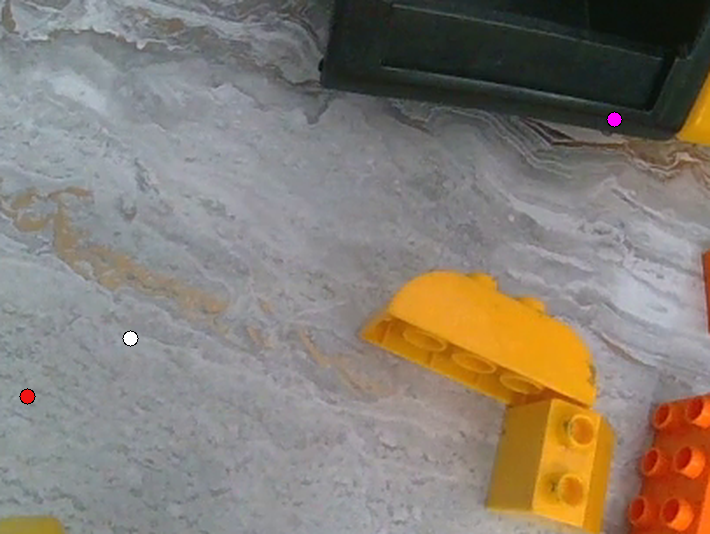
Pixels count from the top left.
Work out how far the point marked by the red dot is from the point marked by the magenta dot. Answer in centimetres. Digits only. 18.8
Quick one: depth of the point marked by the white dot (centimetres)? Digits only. 18.9
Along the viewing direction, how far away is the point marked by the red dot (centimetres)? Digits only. 17.8
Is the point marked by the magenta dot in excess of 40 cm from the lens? no
